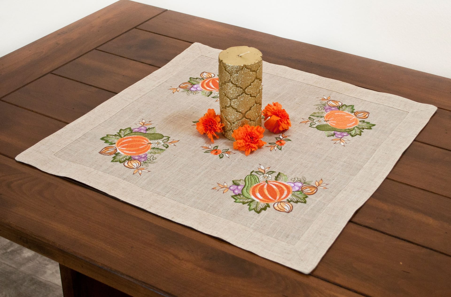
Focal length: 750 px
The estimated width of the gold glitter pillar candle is 0.08 meters.
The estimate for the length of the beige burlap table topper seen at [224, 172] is 0.78 meters.
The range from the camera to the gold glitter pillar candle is 1.52 meters.
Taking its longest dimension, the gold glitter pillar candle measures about 0.19 meters.
